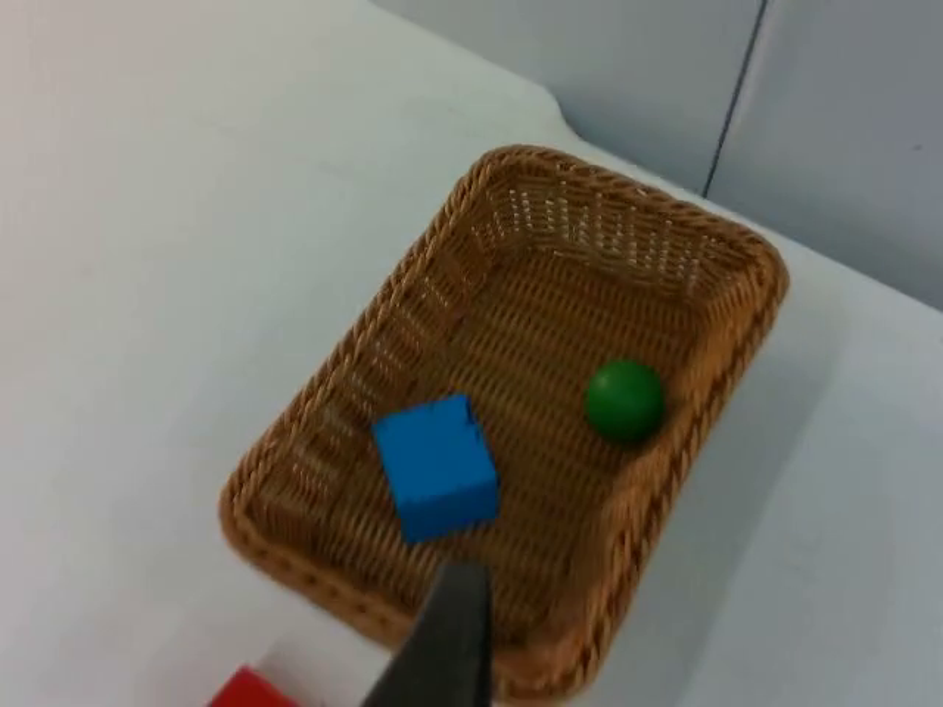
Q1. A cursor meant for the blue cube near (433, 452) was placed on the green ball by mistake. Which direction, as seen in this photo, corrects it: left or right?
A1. Left

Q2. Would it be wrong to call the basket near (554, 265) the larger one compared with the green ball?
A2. No

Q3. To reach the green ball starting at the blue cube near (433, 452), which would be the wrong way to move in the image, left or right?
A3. Left

